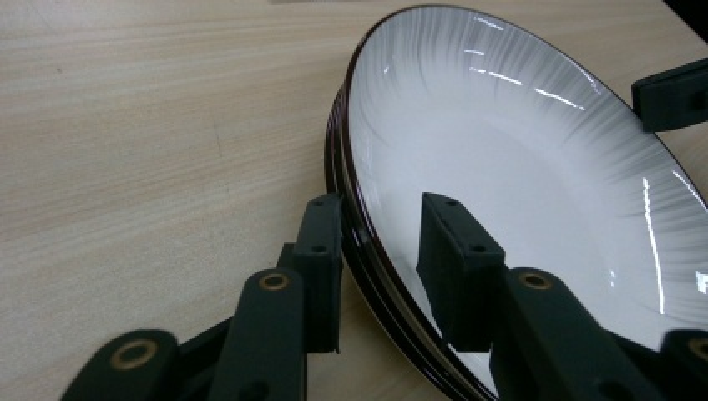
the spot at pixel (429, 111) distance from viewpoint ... 17.7 cm.
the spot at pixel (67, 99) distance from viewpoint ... 13.4 cm.
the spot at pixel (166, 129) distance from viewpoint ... 14.2 cm.
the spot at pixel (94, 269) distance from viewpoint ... 11.2 cm.
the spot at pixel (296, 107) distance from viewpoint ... 17.1 cm.
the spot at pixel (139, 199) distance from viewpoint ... 12.6 cm.
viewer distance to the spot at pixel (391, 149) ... 15.7 cm.
